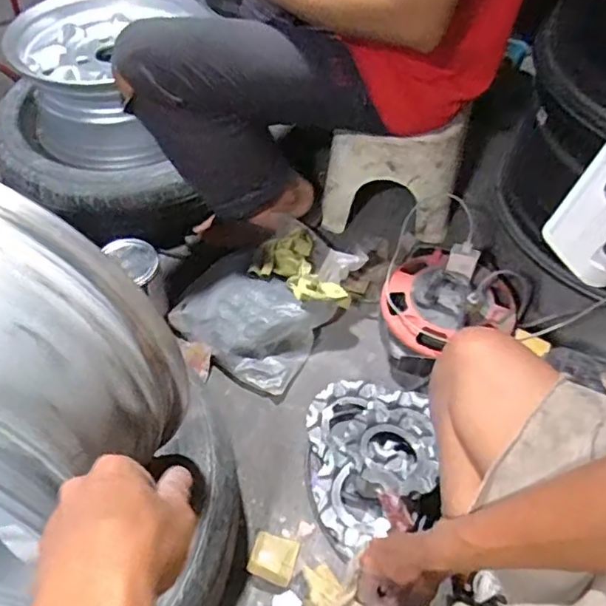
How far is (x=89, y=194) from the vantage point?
96.1 centimetres

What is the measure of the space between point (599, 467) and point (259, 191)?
0.659 metres

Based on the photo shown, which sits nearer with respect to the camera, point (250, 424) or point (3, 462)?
point (3, 462)

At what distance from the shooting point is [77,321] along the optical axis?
0.457 meters

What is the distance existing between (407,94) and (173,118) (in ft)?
1.070

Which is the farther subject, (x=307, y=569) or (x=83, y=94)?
(x=83, y=94)

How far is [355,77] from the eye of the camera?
2.522 feet

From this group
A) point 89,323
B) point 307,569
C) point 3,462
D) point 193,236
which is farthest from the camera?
point 193,236

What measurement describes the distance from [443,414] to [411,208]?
48.3cm

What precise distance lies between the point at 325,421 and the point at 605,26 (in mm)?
661

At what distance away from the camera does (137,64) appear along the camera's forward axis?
0.698 meters

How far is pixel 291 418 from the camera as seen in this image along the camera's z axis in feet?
2.920

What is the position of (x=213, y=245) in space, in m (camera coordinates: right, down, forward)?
(-0.167, -0.106, 1.056)

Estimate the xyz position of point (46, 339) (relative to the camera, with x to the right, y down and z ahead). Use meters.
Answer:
(-0.200, 0.029, 0.440)

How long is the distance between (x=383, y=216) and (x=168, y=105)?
0.443m

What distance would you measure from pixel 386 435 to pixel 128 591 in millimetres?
623

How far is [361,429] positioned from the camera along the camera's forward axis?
0.805 meters

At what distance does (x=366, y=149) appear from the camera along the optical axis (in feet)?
3.082

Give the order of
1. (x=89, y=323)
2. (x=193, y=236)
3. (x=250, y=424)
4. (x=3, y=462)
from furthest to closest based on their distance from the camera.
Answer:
(x=193, y=236) > (x=250, y=424) > (x=89, y=323) > (x=3, y=462)

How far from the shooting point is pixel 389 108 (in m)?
0.821

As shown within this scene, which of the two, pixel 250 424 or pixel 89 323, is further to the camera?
pixel 250 424

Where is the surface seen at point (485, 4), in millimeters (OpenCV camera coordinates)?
(235, -385, 748)

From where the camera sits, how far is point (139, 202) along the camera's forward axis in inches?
38.22
